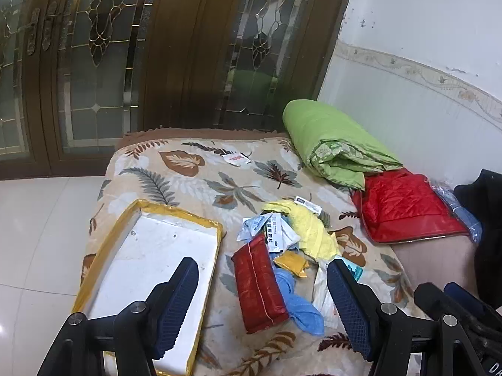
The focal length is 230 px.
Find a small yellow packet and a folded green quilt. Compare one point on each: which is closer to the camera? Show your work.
Small yellow packet: pixel (292, 263), depth ≈ 41.8 cm
Folded green quilt: pixel (333, 144), depth ≈ 63.8 cm
Comparison: 41.8 < 63.8
Closer to the camera: small yellow packet
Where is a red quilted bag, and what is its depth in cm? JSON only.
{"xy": [404, 201], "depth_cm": 53.9}
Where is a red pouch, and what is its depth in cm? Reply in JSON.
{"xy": [260, 288], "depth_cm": 34.6}
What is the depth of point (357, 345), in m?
0.07
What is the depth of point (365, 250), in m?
0.56
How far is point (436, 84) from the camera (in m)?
0.62
